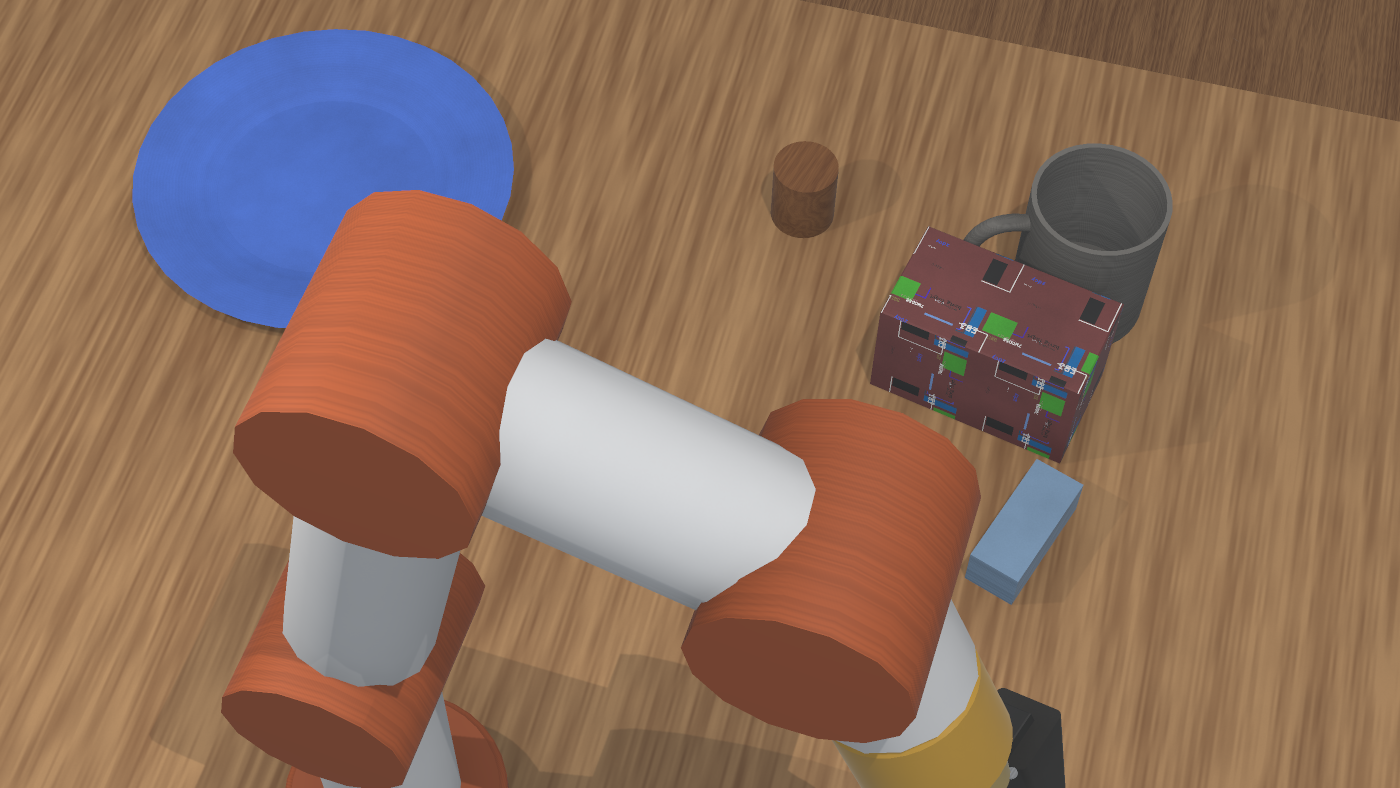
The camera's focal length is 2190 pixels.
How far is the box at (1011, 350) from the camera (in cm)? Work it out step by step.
True size ≈ 12.2 cm
Edges: (888, 298), (1096, 386)
Size in pixels = sqrt((1096 - 888)^2 + (386 - 298)^2) = 226 px
Depth = focal length * true size / size in pixels = 2190 * 12.2 / 226 = 118.2 cm
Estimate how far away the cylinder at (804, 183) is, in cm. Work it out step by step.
True size ≈ 5.8 cm
Edges: (798, 237), (809, 141)
Size in pixels = sqrt((809 - 798)^2 + (237 - 141)^2) = 97 px
Depth = focal length * true size / size in pixels = 2190 * 5.8 / 97 = 130.9 cm
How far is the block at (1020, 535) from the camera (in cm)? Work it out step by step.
True size ≈ 7.7 cm
Edges: (985, 588), (1062, 473)
Size in pixels = sqrt((1062 - 985)^2 + (588 - 473)^2) = 138 px
Depth = focal length * true size / size in pixels = 2190 * 7.7 / 138 = 122.2 cm
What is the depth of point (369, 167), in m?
1.328
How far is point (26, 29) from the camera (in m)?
1.389
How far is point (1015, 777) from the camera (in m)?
0.875
